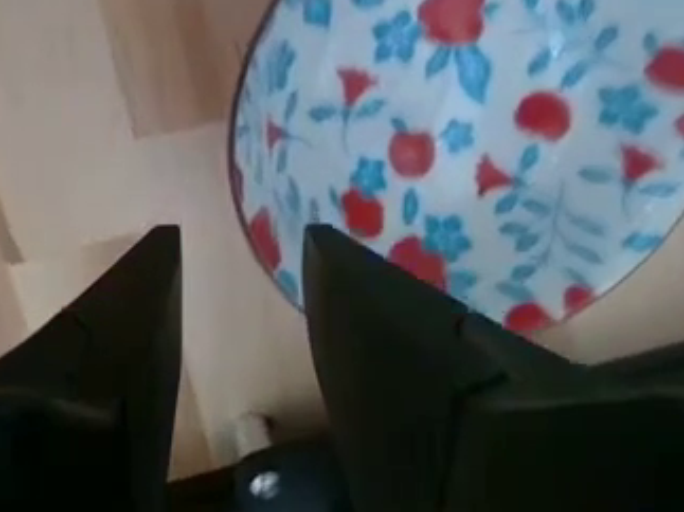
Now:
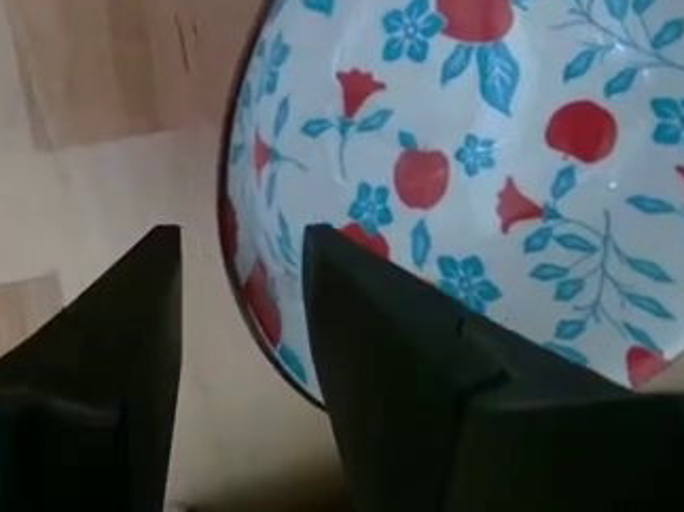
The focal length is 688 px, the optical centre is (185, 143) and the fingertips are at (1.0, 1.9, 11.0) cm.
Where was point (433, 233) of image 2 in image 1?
[420, 198]
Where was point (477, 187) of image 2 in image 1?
[458, 161]
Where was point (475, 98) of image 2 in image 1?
[455, 89]
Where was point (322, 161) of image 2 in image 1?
[327, 140]
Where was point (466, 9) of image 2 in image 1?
[444, 19]
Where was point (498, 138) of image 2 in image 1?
[475, 122]
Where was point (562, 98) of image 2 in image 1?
[527, 89]
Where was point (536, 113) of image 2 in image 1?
[506, 101]
